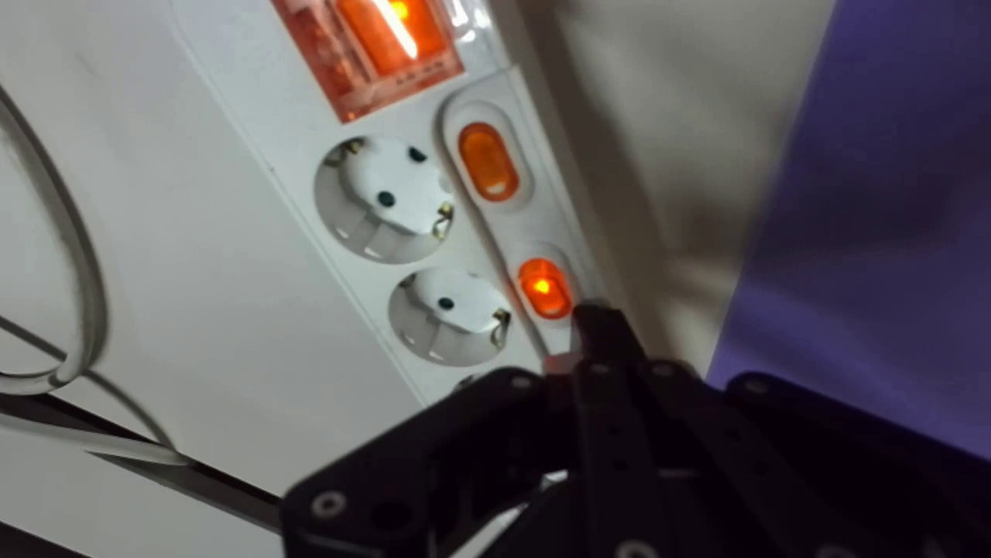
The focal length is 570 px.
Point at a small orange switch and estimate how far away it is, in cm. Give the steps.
Position in the image: (546, 288)
Edge pixels: (525, 297), (566, 280)
Apparent span = √((566 - 525)² + (297 - 280)²) = 44 px
Real span ≈ 1.3 cm
Depth = focal length · real span / apparent span = 570 · 1.3 / 44 = 16.8 cm
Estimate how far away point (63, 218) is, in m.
0.22
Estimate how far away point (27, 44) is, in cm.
18.5
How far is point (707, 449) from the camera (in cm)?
9.4
